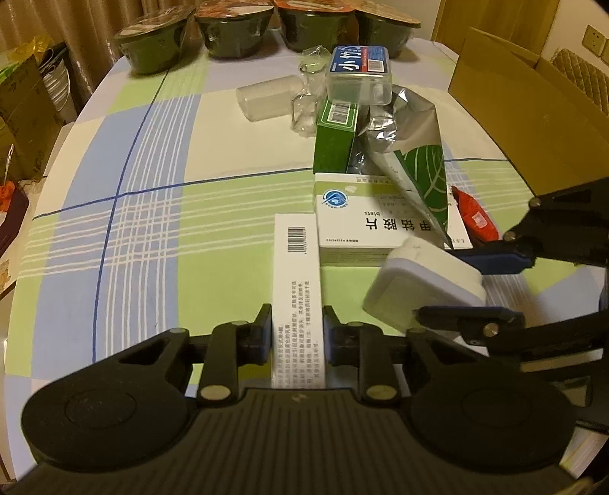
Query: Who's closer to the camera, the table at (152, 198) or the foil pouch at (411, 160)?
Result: the foil pouch
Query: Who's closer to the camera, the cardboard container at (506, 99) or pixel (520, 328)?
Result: pixel (520, 328)
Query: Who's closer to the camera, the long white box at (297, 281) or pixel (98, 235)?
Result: the long white box at (297, 281)
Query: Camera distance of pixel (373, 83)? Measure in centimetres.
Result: roughly 19.9 cm
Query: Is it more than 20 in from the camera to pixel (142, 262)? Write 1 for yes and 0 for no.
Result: 0
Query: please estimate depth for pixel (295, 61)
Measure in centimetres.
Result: roughly 38.4 cm
